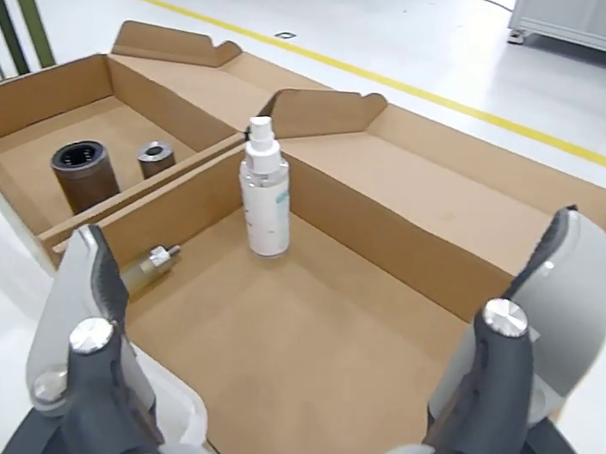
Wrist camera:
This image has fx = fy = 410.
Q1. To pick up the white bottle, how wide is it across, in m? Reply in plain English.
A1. Roughly 0.039 metres.

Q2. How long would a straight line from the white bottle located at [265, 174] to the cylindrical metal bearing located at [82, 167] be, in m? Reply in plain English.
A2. Just about 0.179 metres.

